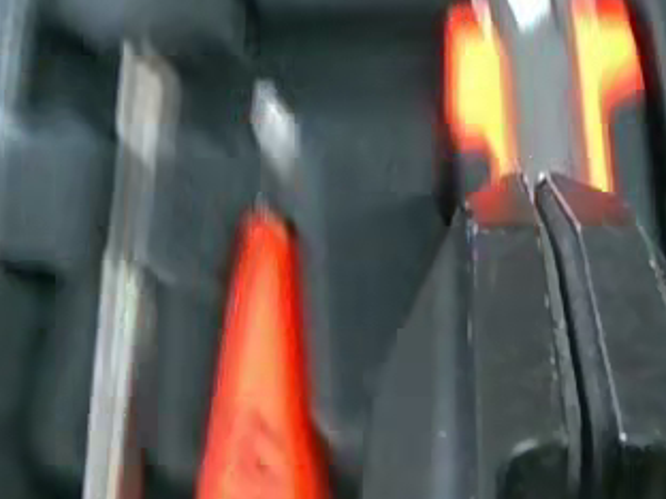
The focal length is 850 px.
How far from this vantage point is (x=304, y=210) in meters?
0.11

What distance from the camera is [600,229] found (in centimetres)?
7.4

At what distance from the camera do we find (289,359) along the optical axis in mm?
112

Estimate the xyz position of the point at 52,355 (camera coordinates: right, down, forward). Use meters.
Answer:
(-0.037, 0.014, 0.121)

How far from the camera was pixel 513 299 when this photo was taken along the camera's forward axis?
66 millimetres

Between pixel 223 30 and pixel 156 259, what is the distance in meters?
0.03

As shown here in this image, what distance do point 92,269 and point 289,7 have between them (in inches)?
1.76

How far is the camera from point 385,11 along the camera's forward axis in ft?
0.39

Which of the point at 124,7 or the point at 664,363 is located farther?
the point at 124,7

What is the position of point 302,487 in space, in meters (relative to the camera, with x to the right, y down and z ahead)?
(-0.003, 0.029, 0.108)

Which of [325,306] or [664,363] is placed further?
[325,306]

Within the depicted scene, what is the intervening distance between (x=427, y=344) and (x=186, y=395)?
0.06 m

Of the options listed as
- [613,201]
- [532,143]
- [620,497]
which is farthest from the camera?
[532,143]

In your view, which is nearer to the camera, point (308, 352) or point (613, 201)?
point (613, 201)

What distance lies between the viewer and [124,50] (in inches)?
4.71

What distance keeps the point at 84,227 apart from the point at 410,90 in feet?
0.16

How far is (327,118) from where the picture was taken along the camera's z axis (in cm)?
11.6

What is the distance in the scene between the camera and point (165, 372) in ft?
0.38

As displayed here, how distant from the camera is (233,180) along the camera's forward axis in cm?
11.7

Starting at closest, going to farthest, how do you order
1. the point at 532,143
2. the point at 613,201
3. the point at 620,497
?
the point at 620,497
the point at 613,201
the point at 532,143

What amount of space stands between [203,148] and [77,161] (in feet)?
0.06

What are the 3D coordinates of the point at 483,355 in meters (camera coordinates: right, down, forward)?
(0.011, 0.008, 0.062)

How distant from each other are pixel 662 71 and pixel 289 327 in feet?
0.20
